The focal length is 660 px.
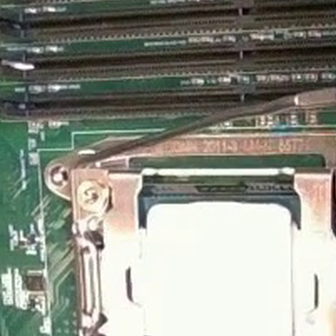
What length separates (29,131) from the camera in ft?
0.633

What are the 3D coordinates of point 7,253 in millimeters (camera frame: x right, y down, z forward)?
(-45, 25, 197)

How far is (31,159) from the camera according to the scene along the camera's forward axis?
0.193m

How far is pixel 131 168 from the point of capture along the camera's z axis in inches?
6.99

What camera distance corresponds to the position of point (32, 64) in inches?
7.39

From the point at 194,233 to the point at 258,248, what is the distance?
1.7 cm

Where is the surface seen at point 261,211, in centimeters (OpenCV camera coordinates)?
(2.3, 1.0, 16.1)

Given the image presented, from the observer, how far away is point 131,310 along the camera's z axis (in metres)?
0.175

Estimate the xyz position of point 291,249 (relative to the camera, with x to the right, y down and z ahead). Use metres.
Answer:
(0.030, 0.020, 0.158)

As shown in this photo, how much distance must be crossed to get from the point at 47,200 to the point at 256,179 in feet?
0.199

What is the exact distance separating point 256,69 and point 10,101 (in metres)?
0.064

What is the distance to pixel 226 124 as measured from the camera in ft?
0.559

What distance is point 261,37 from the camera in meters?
0.166

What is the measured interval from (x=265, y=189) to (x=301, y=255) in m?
0.019

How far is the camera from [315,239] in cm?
15.6

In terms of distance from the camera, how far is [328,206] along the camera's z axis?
154 mm
